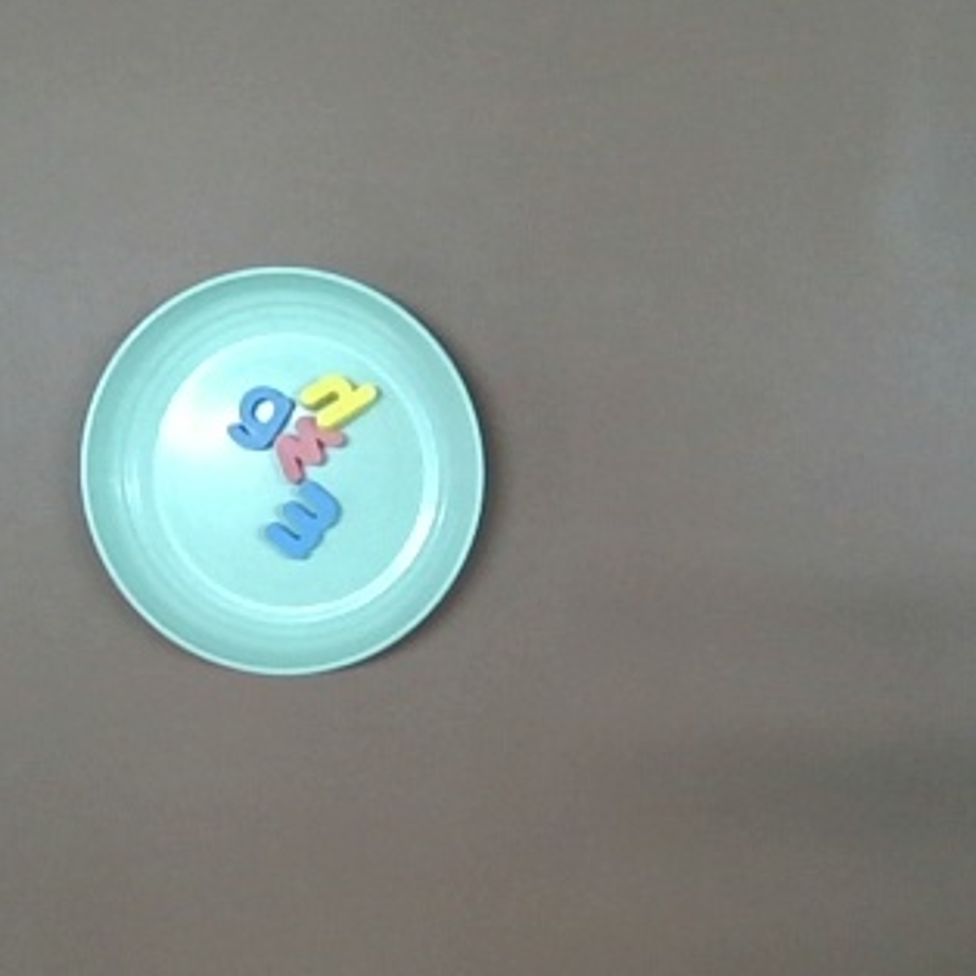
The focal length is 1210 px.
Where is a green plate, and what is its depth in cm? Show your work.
Pixel: (287, 542)
Edges: (282, 268), (282, 672)
Size in pixels = 672 − 268 = 404 px
Real size ≈ 20.0 cm
Depth = focal length × real size ÷ size in pixels = 1210 × 20.0 ÷ 404 = 59.9 cm
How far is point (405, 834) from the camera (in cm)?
64.1
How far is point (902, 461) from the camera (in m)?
0.61
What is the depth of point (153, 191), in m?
0.60
